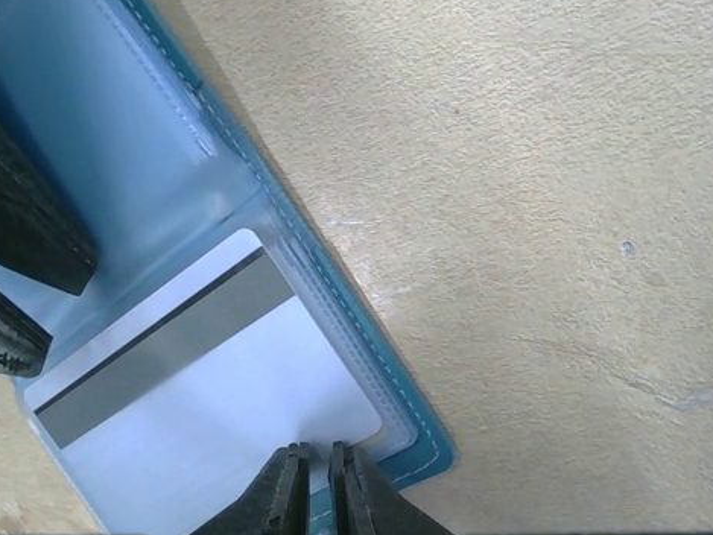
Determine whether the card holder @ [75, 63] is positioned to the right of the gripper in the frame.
no

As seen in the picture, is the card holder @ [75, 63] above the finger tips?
yes

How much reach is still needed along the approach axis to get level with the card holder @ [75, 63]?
6.6 centimeters

